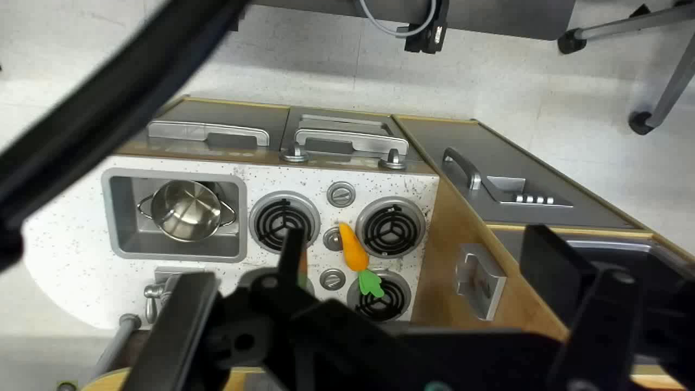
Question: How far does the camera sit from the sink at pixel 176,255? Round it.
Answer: 0.77 metres.

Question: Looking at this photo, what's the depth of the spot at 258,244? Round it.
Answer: 0.77 metres.

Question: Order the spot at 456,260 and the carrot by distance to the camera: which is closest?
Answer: The spot at 456,260.

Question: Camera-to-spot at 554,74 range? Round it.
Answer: 1.25 metres.

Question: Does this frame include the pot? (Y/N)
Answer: Y.

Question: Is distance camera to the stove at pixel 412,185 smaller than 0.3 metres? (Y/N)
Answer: N.

